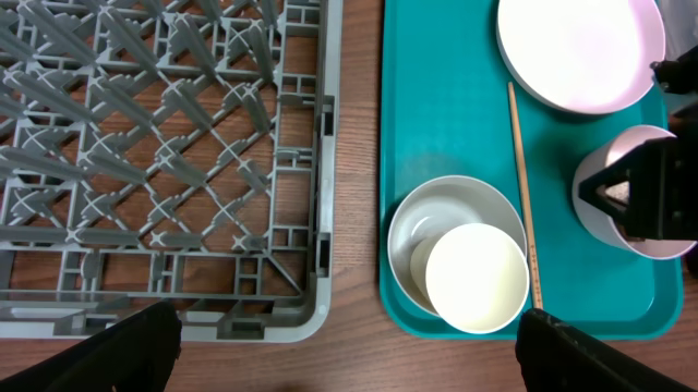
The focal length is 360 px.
- depth of the wooden stick at (x=513, y=94)
Measure in inches.
- 14.3 inches.
- To pick up the white cup at (x=469, y=267), how wide is it across, in inches?
- 3.0 inches.
- Depth estimate for the white cup at (x=469, y=267), please. Measure in inches.
- 9.8 inches.
